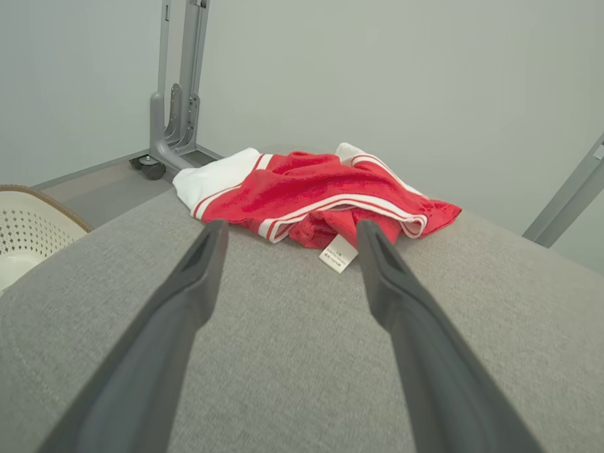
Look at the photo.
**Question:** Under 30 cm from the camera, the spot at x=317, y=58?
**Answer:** no

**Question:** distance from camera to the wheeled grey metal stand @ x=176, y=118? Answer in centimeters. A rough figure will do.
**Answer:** 93 cm

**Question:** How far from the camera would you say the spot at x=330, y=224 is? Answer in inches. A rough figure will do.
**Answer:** 12 in

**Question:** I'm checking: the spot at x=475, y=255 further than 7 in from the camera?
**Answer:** yes

